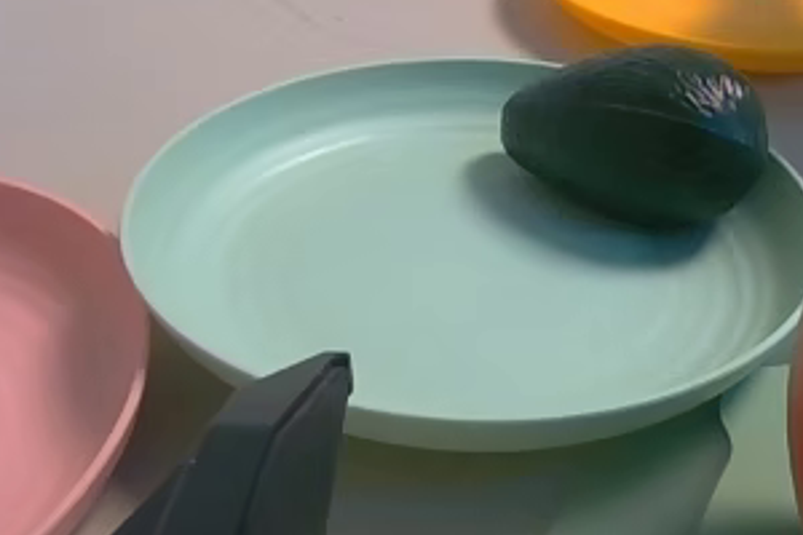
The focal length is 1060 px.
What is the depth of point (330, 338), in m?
0.275
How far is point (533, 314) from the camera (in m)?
0.286
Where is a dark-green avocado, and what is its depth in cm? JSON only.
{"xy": [635, 135], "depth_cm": 30.3}
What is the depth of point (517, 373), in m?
0.266
